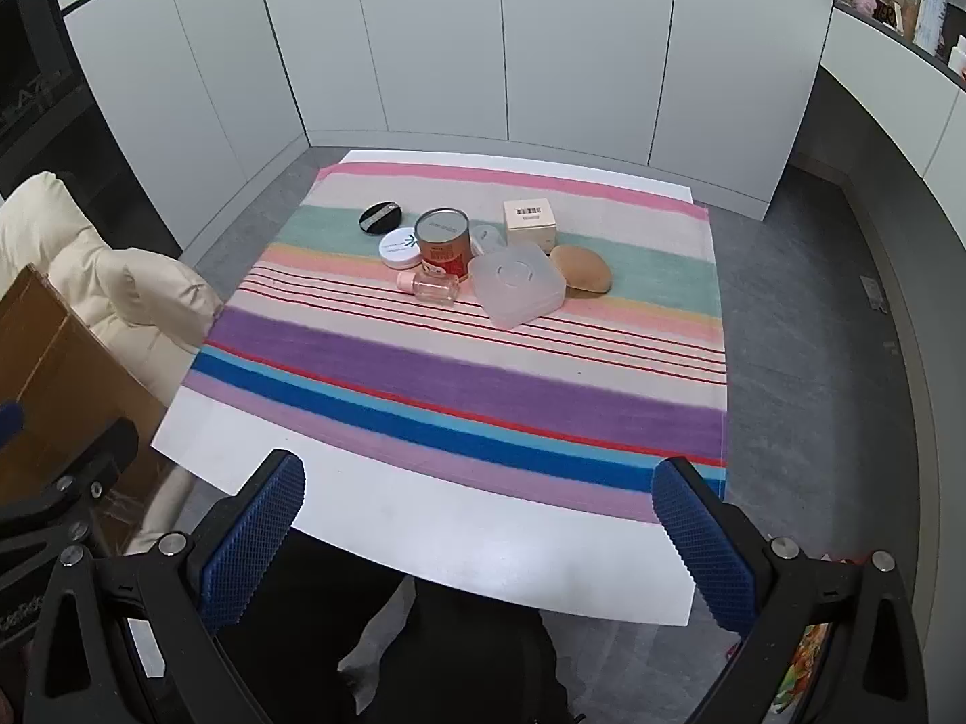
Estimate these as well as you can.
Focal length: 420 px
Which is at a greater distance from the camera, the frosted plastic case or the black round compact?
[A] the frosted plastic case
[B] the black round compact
[B] the black round compact

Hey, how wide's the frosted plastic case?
3 inches.

